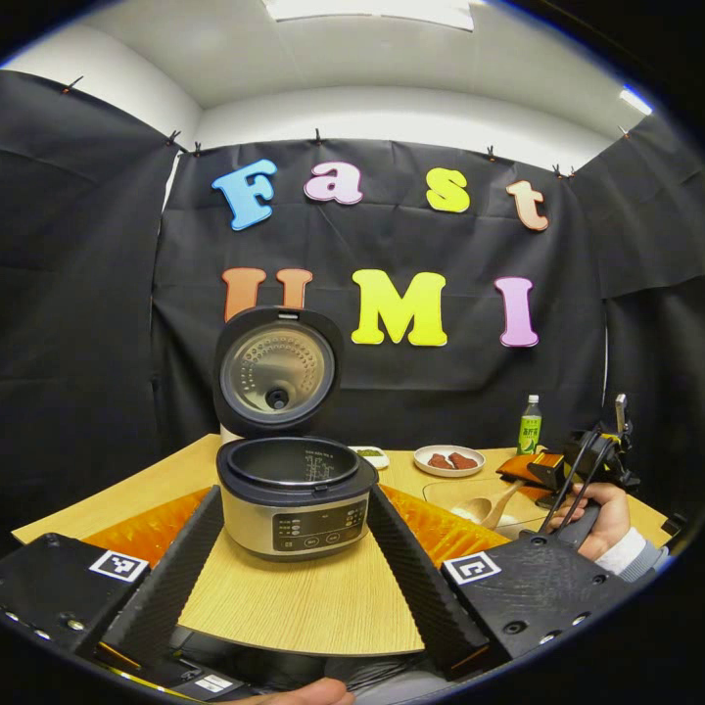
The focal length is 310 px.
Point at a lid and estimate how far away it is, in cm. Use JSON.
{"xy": [278, 370], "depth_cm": 51.2}
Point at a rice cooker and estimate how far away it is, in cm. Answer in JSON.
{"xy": [295, 495], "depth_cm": 32.1}
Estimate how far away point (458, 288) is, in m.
0.95
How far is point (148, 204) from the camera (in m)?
0.89
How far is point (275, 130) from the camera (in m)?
1.02
